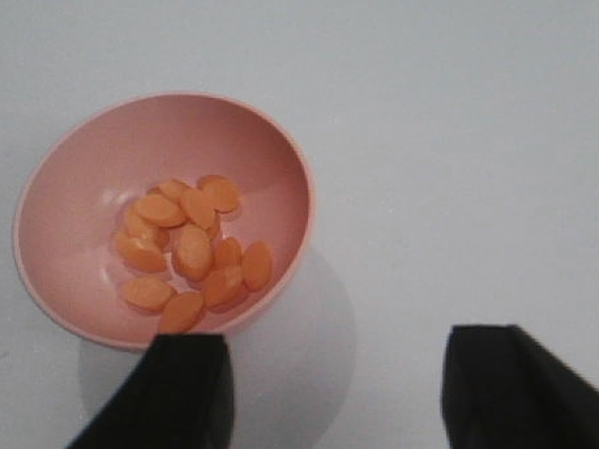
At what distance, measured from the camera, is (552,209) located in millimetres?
357

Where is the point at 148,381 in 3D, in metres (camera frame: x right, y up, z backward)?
(-0.023, -0.024, -0.100)

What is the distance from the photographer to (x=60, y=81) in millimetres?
414

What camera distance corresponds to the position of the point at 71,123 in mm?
398

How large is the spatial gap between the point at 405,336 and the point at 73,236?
0.17 metres

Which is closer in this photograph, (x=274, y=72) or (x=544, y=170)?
(x=544, y=170)

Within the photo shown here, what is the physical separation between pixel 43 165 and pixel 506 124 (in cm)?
26.1

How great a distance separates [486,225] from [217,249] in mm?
147

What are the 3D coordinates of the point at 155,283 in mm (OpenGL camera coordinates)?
(-71, -29, -325)

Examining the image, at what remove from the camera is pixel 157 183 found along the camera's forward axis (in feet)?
1.16

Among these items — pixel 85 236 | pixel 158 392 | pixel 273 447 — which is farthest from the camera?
pixel 85 236

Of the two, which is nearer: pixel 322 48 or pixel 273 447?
pixel 273 447

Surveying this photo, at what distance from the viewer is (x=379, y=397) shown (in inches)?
12.20

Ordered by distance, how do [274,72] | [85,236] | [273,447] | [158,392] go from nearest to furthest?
[158,392]
[273,447]
[85,236]
[274,72]

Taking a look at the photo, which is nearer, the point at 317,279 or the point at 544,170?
the point at 317,279

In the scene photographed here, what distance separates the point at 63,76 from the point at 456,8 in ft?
0.87

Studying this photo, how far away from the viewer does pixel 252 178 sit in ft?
1.14

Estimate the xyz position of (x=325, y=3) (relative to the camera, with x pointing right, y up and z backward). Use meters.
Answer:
(0.018, 0.154, -0.443)

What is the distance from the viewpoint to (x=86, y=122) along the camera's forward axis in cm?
32.8

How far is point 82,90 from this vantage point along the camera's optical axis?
410mm

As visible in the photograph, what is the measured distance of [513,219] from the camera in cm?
35.4

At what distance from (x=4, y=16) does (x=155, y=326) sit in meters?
0.27

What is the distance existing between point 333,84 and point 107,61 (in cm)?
14.8
